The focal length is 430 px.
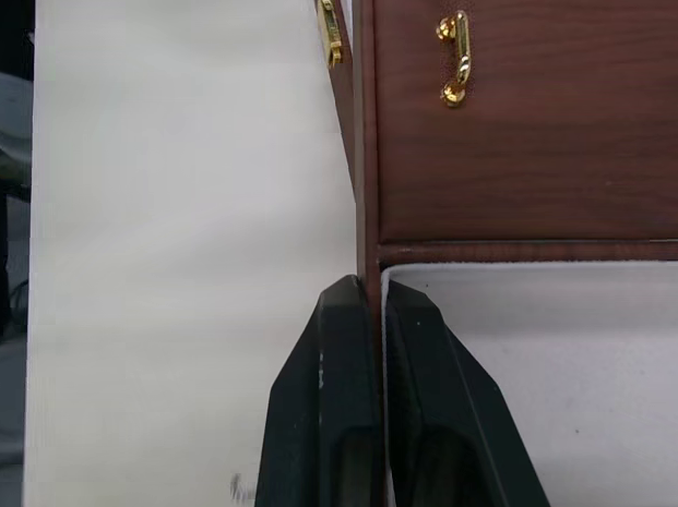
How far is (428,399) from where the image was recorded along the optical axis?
0.201 ft

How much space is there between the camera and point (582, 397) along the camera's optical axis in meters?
0.10

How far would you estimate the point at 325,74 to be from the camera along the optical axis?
0.783ft

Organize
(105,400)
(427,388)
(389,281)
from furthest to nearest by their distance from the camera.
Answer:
(105,400) > (389,281) > (427,388)

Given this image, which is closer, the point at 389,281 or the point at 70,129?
the point at 389,281

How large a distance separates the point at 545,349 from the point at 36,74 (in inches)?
10.99

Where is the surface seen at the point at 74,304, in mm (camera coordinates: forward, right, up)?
(199, -125, -24)

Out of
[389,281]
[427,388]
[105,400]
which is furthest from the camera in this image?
[105,400]

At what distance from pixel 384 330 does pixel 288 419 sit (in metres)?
0.03

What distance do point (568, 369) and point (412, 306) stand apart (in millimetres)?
50

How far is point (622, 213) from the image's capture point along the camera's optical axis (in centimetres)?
8.8

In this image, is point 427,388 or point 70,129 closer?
point 427,388

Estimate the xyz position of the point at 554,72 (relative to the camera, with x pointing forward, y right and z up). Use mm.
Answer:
(93, 47, 40)

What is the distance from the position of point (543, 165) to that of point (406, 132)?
0.03 metres

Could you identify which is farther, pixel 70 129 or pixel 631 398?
pixel 70 129

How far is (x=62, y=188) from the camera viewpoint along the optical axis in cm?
21.4

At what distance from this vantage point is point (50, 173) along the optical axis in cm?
21.6

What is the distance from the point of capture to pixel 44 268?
8.00 inches

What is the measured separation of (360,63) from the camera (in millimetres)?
90

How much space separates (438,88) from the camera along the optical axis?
88mm

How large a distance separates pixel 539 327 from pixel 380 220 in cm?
4.8

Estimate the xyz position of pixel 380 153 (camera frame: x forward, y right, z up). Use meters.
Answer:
(0.086, 0.008, 0.020)

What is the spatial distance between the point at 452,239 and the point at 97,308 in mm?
180
